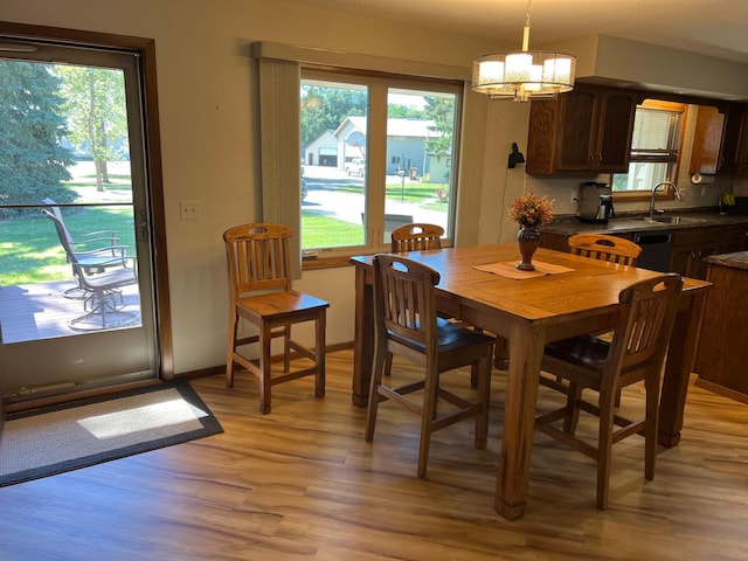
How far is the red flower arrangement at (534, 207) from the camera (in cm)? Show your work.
Endpoints: (508, 209), (554, 209)
Physical span ≈ 23.1 cm
Span in the image = 554 - 508 = 46 px
Focal length ≈ 530 px
Distance = focal length * physical span / span in the image = 530 * 23.1 / 46 = 266.2 cm
